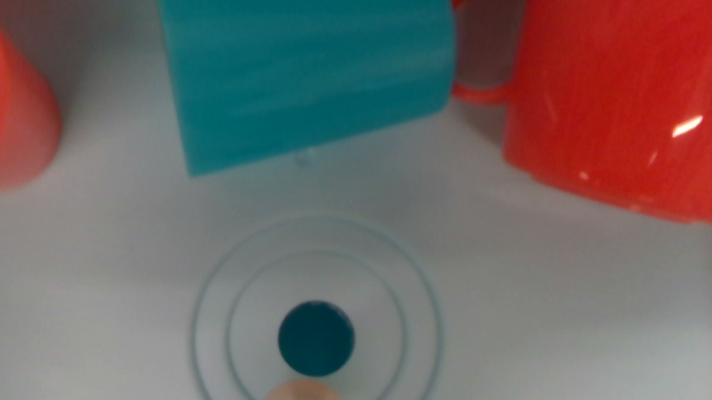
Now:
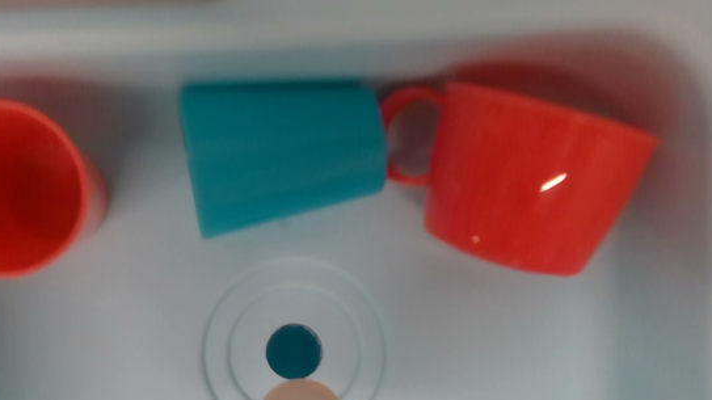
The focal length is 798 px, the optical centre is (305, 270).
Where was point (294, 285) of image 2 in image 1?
[316, 248]
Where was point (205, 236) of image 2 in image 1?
[192, 173]
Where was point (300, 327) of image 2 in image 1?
[325, 305]
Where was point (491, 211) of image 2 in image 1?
[611, 130]
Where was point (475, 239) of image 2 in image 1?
[582, 173]
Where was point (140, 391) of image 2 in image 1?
[108, 391]
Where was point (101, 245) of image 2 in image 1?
[53, 191]
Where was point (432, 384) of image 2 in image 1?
[502, 383]
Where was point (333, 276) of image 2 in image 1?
[370, 235]
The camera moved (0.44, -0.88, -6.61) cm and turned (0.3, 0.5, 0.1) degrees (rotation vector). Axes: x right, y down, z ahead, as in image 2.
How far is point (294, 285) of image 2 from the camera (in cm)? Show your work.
Match in image 1: (316, 248)
Lens distortion: small
With the camera's turn undone = (316, 248) rotated by (-0.3, -0.5, -0.1) degrees = (309, 252)
Disparity in y = 252 − 285 = -33 px
Pixels from centre = 252 − 270 = -18 px
Depth = (focal length × move down − pixels from centre × move ahead) / disparity = (798 × (-0.88) − (-18) × (-6.61)) / (-33) = (-702.24 − 118.98) / (-33) = -821.22 / (-33) = 24.9 cm
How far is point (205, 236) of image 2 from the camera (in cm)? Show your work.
Match in image 1: (192, 173)
Lens distortion: small
With the camera's turn undone = (192, 173) rotated by (-0.3, -0.5, -0.1) degrees = (185, 177)
Disparity in y = 177 − 236 = -59 px
Pixels from centre = 177 − 270 = -93 px
Depth = (focal length × move down − pixels from centre × move ahead) / disparity = (798 × (-0.88) − (-93) × (-6.61)) / (-59) = (-702.24 − 614.73) / (-59) = -1316.97 / (-59) = 22.3 cm
